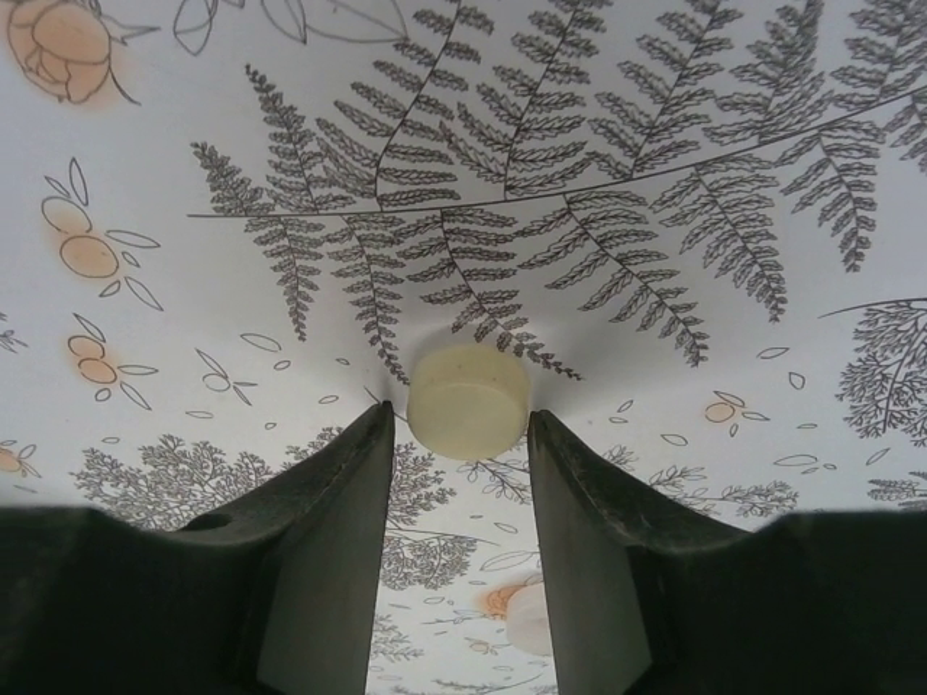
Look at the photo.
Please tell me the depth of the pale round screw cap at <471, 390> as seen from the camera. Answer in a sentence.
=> From where the picture was taken, the pale round screw cap at <471, 390> is about 13.3 centimeters away.
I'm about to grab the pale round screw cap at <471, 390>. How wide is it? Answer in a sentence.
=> The real width of the pale round screw cap at <471, 390> is roughly 2.9 centimeters.
